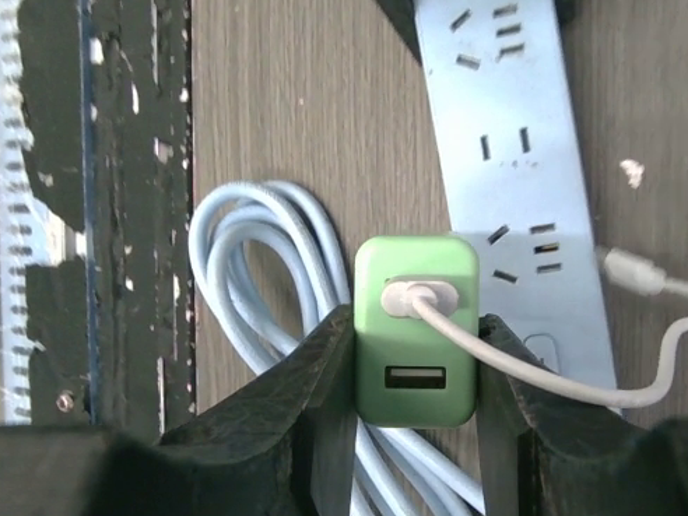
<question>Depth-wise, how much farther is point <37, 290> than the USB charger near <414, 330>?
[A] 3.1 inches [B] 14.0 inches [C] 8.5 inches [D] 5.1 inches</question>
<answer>[C]</answer>
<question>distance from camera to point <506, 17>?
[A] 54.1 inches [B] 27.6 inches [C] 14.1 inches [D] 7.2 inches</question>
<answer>[D]</answer>
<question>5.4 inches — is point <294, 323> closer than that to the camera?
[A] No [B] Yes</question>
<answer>[A]</answer>
